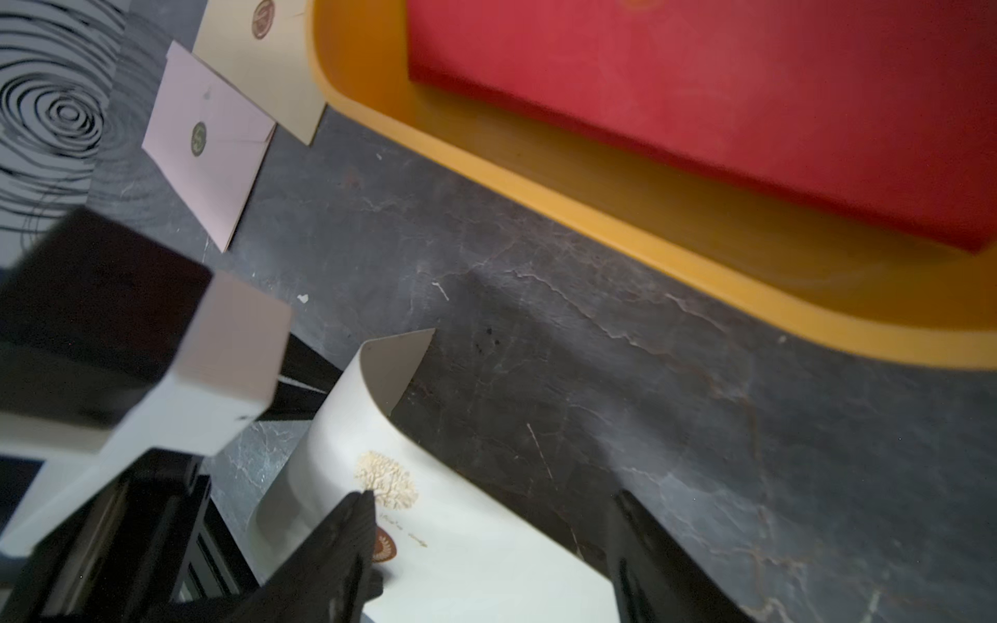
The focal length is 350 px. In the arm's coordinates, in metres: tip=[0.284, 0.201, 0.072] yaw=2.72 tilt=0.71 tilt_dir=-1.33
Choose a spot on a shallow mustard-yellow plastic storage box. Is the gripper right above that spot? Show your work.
Shallow mustard-yellow plastic storage box: at (594, 215)
Spot straight below the gripper: (561, 445)
Offset right in the image ~ 0.028 m
Offset up in the image ~ 0.071 m
Image right, in the arm's axes = (cos(yaw), sin(yaw)) = (cos(2.72), sin(2.72)) = (-0.912, 0.409)
Image up, in the arm's axes = (-sin(yaw), cos(yaw)) = (-0.409, -0.912)
Move = offset right * image right + offset up * image up = 0.028 * (-0.912, 0.409) + 0.071 * (-0.409, -0.912) = (-0.055, -0.053) m
New position = tip + move = (0.284, 0.201) + (-0.055, -0.053) = (0.229, 0.148) m
Distance to move = sqrt((-0.055)**2 + (-0.053)**2) = 0.076 m
Lined up (within 0.02 m)? 0.076 >= 0.02, so no
